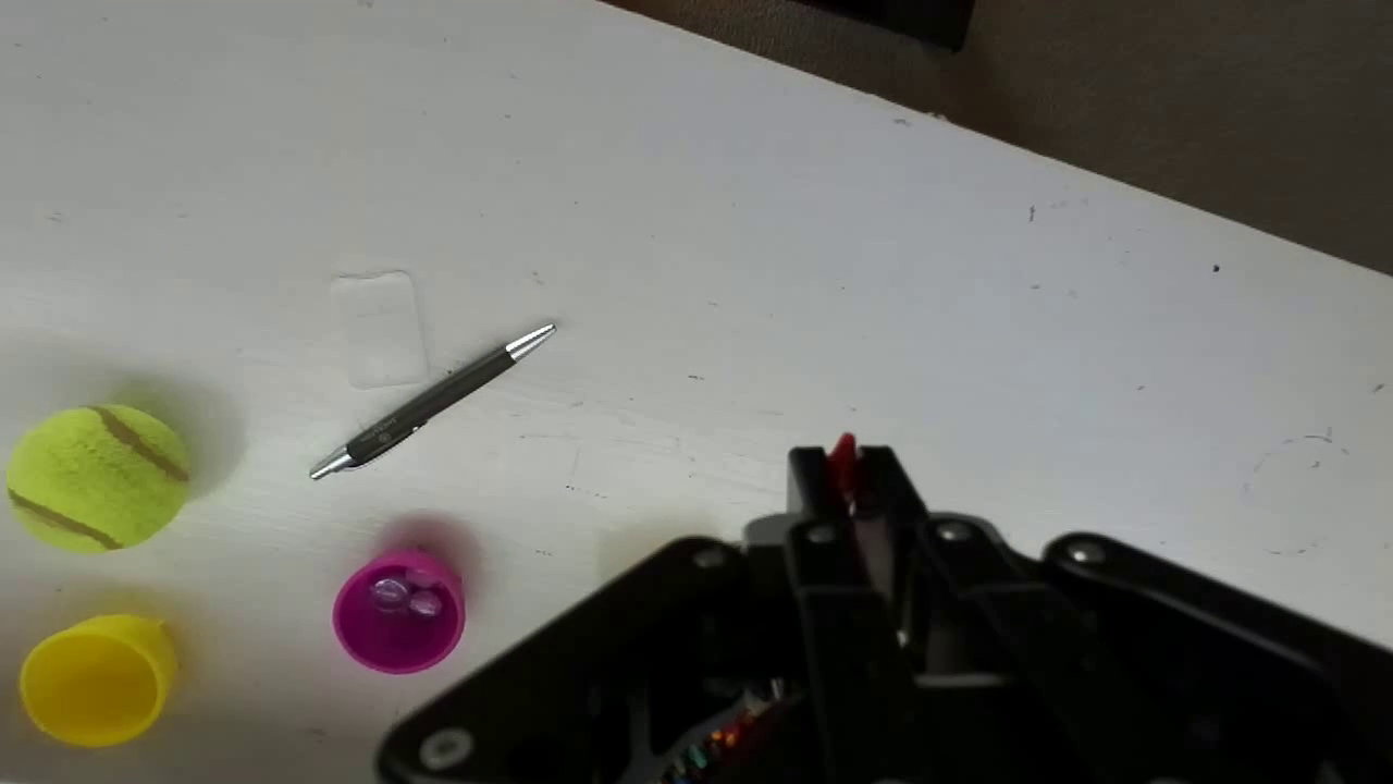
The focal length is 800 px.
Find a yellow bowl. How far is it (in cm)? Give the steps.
Location: (97, 681)
Edges: (83, 621), (118, 744)
Size in pixels = sqrt((118 - 83)^2 + (744 - 621)^2) = 128 px
Actual size: about 6.2 cm
Distance = focal length * actual size / size in pixels = 800 * 6.2 / 128 = 38.8 cm
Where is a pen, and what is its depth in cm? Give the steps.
Location: (435, 401)
Edges: (317, 480), (553, 322)
Size in pixels = sqrt((553 - 317)^2 + (480 - 322)^2) = 284 px
Actual size: about 13.7 cm
Distance = focal length * actual size / size in pixels = 800 * 13.7 / 284 = 38.6 cm
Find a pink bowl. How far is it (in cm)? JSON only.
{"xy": [397, 652], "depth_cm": 39.1}
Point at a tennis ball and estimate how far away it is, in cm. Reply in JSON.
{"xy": [97, 479], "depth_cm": 32.1}
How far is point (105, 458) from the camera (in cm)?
32.4
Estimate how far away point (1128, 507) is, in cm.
45.7
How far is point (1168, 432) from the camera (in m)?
0.45
